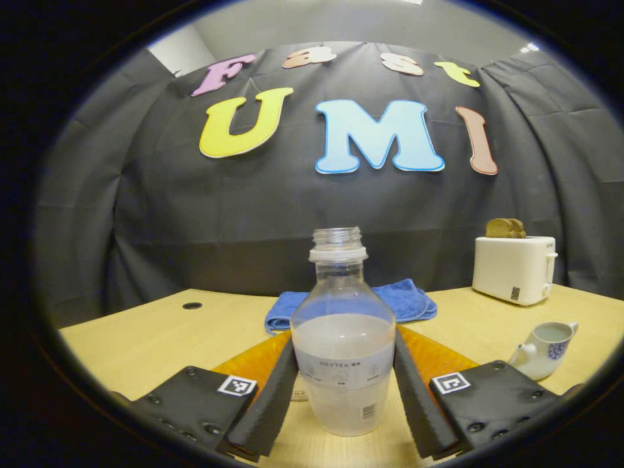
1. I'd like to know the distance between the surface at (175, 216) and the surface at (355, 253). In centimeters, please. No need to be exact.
That's roughly 73 centimeters.
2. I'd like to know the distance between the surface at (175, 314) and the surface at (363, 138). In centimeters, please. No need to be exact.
That's roughly 78 centimeters.
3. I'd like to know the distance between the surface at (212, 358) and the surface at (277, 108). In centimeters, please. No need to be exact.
That's roughly 78 centimeters.
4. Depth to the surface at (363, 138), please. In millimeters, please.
The camera is 548 millimeters from the surface at (363, 138).
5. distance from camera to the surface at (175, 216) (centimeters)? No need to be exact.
Depth: 62 centimeters.
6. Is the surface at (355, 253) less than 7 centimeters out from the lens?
no
